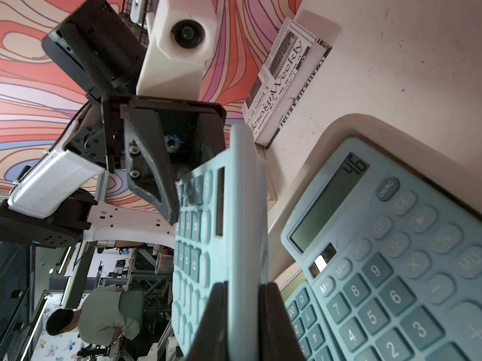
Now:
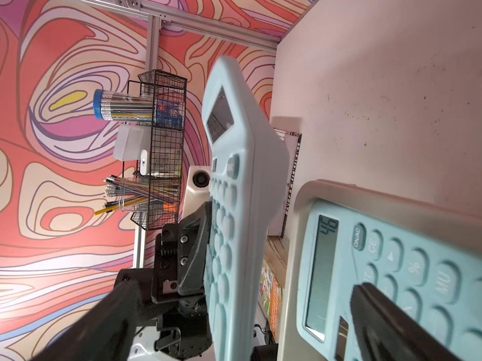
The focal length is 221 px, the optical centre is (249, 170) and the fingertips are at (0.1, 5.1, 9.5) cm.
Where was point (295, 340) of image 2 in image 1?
[273, 244]
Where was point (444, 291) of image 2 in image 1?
[467, 268]
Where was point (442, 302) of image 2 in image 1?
[457, 273]
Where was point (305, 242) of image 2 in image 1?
[321, 171]
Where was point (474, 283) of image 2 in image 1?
out of view
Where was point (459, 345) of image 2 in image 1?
[453, 307]
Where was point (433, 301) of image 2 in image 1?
[446, 269]
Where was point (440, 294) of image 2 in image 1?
[459, 268]
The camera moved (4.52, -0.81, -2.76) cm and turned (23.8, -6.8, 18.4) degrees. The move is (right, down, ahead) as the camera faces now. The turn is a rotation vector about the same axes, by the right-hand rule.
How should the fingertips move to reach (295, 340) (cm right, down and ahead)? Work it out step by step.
Match in image 1: (273, 244)
Lens distortion: small
Corrected for the turn = (273, 244) rotated by (-23.8, 6.8, -18.4) degrees = (357, 352)
Parallax in x = 357 - 295 = 62 px
Pixels from centre = 357 - 249 = 108 px
Depth = (focal length * move right - pixels from centre * move ahead) / parallax = (221 * 4.52 - 108 * (-2.76)) / 62 = (998.92 - (-298.08)) / 62 = 1297 / 62 = 20.9 cm
Right of the camera ~ 4.4 cm
Down from the camera ~ 15.1 cm
Offset = (right, down, depth) - fingertips = (4.4, 15.1, 20.9) - (0.1, 5.1, 9.5) = (4.3, 10.0, 11.4) cm
Would closing now pinch that exact spot? no
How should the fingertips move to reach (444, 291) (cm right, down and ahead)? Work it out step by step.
Match in image 1: (467, 268)
Lens distortion: small
Corrected for the turn = (467, 268) rotated by (-23.8, 6.8, -18.4) degrees = (651, 312)
Parallax in x = 651 - 444 = 207 px
Pixels from centre = 651 - 249 = 402 px
Depth = (focal length * move right - pixels from centre * move ahead) / parallax = (221 * 4.52 - 402 * (-2.76)) / 207 = (998.92 - (-1109.52)) / 207 = 2108.44 / 207 = 10.2 cm
Right of the camera ~ 9.1 cm
Down from the camera ~ 5.3 cm
Offset = (right, down, depth) - fingertips = (9.1, 5.3, 10.2) - (0.1, 5.1, 9.5) = (9.0, 0.2, 0.7) cm
Would closing now pinch that exact spot? no
